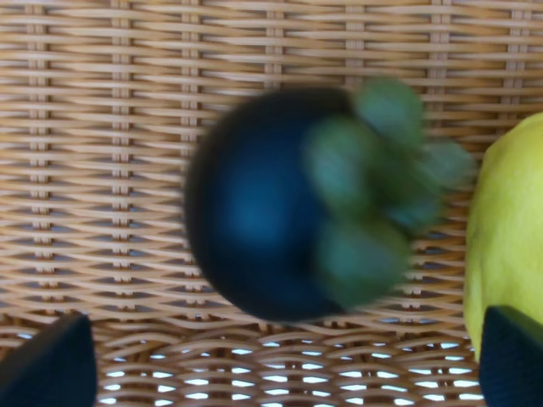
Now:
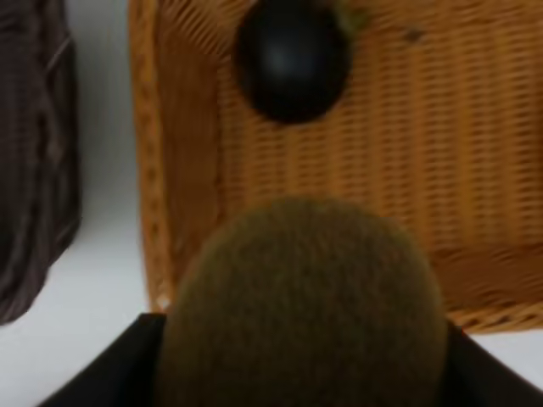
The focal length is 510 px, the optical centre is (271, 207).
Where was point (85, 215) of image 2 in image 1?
out of view
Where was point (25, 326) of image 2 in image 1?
out of view
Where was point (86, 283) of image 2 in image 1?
out of view
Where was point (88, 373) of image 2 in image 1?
on the gripper
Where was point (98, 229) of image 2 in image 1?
out of view
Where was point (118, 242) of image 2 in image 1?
out of view
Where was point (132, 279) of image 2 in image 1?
out of view
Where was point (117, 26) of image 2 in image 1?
out of view
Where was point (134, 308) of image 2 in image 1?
out of view
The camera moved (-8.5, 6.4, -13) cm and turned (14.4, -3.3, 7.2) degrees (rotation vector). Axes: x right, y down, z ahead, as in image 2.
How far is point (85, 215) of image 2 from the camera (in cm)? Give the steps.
Match in image 1: out of view, so can't triangulate
Depth ≈ 31.4 cm
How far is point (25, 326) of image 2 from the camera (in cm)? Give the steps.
Match in image 1: out of view, so can't triangulate
Depth ≈ 31.2 cm
